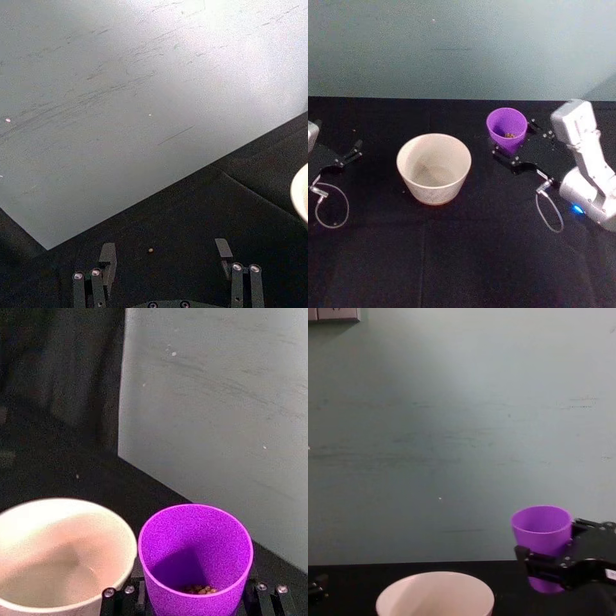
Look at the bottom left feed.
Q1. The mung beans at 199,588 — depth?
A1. ~16.8 cm.

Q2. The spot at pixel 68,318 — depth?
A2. ~81.2 cm.

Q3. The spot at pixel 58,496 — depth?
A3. ~45.6 cm.

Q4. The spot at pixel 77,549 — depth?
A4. ~32.7 cm.

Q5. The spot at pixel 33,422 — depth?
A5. ~67.3 cm.

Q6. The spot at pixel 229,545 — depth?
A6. ~15.4 cm.

